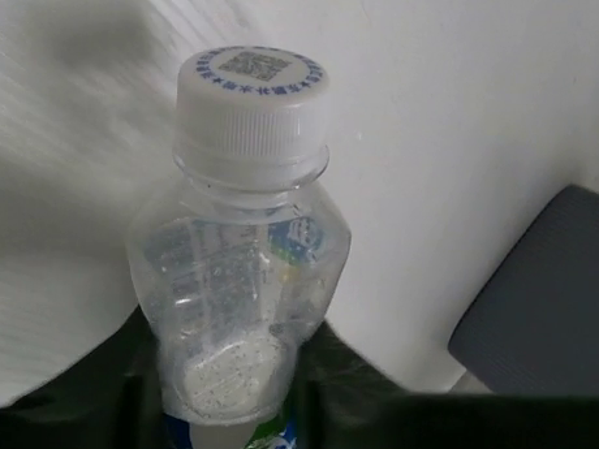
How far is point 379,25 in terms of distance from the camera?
0.569 feet

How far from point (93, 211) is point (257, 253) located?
5.4cm

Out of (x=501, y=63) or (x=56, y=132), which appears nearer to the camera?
(x=56, y=132)

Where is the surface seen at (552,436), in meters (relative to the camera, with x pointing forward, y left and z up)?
(0.034, -0.017, -0.014)

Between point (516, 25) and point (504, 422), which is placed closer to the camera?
point (504, 422)

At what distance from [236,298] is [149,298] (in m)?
0.019

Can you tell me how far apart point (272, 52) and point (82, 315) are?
0.096 metres

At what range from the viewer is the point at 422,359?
454 mm

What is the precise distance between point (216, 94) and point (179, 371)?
0.057 metres

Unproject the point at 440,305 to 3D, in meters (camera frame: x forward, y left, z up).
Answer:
(0.401, -0.109, -0.063)

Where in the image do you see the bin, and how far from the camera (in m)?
(581, 298), 0.418 m

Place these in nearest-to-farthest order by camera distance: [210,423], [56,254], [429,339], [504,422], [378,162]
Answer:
[504,422]
[210,423]
[56,254]
[378,162]
[429,339]

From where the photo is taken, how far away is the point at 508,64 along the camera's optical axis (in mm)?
257

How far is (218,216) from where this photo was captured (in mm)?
101

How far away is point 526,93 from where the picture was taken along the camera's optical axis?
29.2 cm

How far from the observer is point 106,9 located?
0.352ft

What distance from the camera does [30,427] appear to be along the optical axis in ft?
0.180

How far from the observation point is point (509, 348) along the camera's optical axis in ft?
1.439
